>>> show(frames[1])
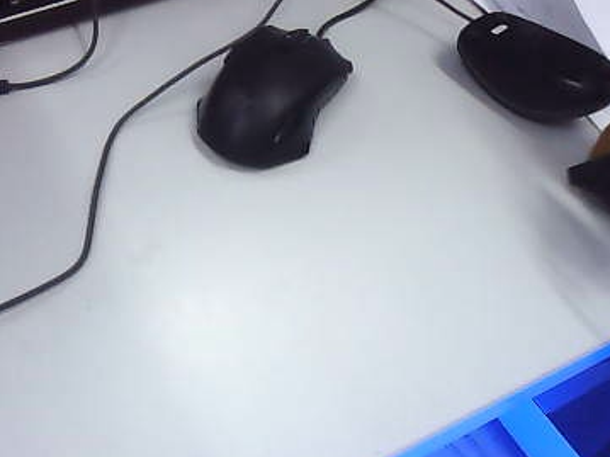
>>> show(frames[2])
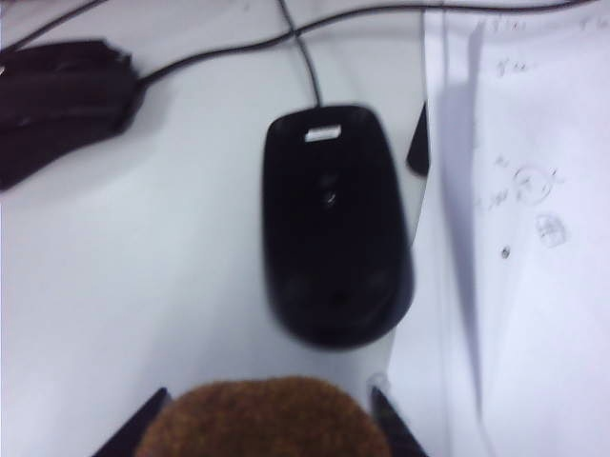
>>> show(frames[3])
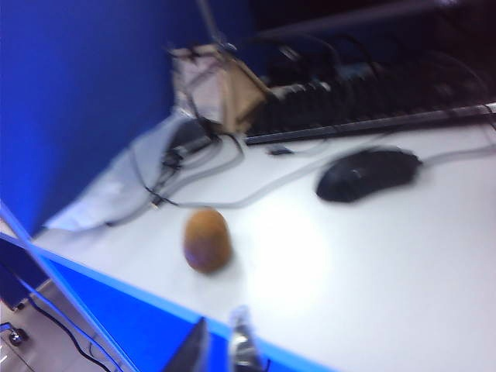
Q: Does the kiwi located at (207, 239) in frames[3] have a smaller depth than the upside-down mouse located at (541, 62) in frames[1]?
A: Yes
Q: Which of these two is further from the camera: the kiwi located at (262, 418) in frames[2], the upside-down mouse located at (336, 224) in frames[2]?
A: The upside-down mouse
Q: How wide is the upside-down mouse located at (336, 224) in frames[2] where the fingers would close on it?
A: Around 5.3 centimeters
